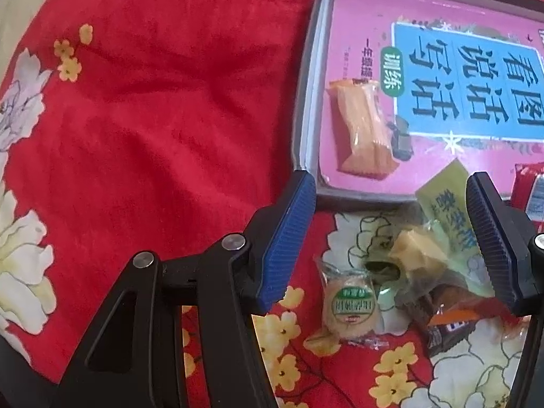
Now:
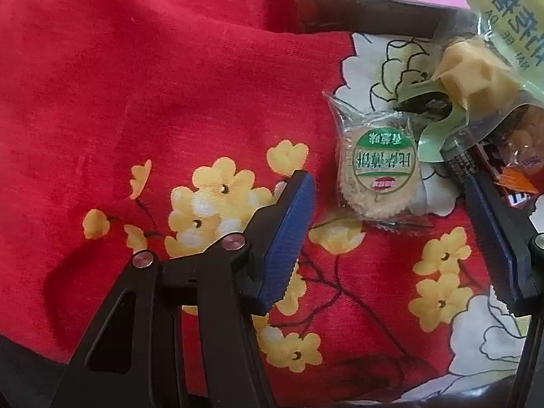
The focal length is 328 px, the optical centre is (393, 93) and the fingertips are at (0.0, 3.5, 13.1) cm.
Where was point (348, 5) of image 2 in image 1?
[331, 198]
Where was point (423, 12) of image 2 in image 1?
[386, 202]
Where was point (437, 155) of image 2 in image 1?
[392, 301]
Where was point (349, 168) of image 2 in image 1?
[329, 309]
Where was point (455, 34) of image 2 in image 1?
[408, 221]
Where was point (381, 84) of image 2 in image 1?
[356, 246]
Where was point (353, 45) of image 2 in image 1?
[335, 223]
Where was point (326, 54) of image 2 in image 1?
[315, 229]
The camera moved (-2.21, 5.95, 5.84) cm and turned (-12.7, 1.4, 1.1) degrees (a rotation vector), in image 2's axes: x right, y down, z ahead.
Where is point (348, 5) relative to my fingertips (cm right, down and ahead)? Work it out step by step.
Match in image 1: (331, 198)
Lens distortion: too large to triangulate
Depth by eye ≈ 13.6 cm
Right of the camera ≈ -1.9 cm
Down from the camera ≈ -3.8 cm
Offset = (right, down, depth) - fingertips = (-1.9, -3.8, 13.6) - (0.0, 3.5, 13.1) = (-1.9, -7.3, 0.5) cm
Between the fingers? no
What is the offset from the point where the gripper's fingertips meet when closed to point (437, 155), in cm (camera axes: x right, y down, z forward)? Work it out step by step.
Match in image 1: (392, 301)
Lens distortion: too large to triangulate
Depth by eye ≈ 13.6 cm
Right of the camera = (x - centre x) × depth / focal length = (437 - 393) × 13.6 / 328 = 1.8 cm
Down from the camera = (y - centre y) × depth / focal length = (155 - 93) × 13.6 / 328 = 2.6 cm
Offset = (right, down, depth) - fingertips = (1.8, 2.6, 13.6) - (0.0, 3.5, 13.1) = (1.8, -0.9, 0.5) cm
Between the fingers? maybe
